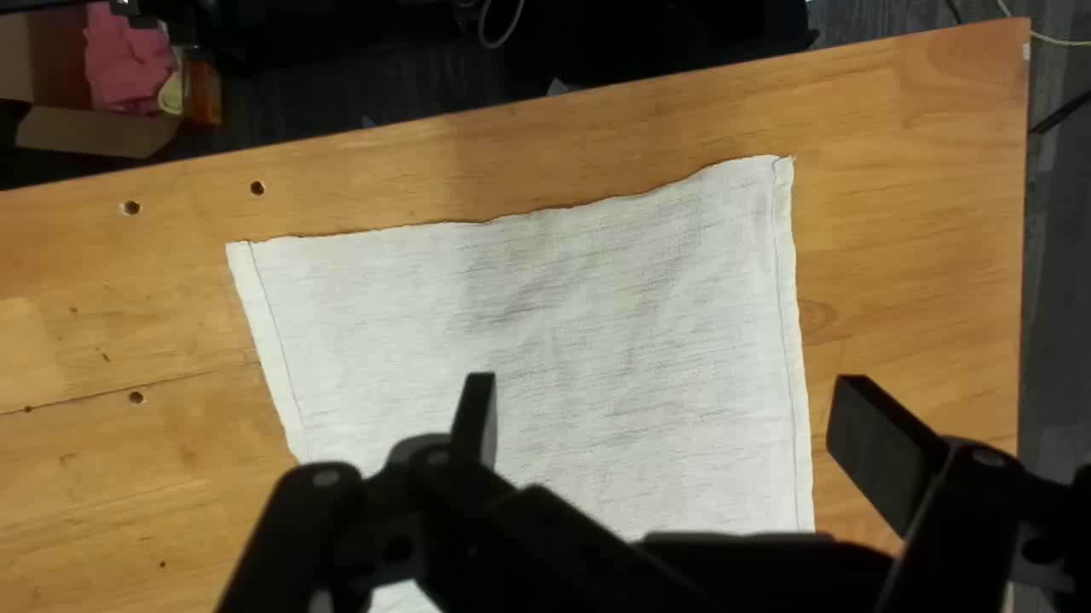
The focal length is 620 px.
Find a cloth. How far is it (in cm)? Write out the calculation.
Position in the image: (615, 299)
Opposite edges: (265, 375), (800, 342)
Size in pixels = sqrt((800 - 265)**2 + (375 - 342)**2) = 536 px
Actual size ~ 40.2 cm
Distance = focal length * actual size / size in pixels = 620 * 40.2 / 536 = 46.5 cm
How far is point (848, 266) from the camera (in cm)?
48.0
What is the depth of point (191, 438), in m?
0.45
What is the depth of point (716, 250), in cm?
46.3
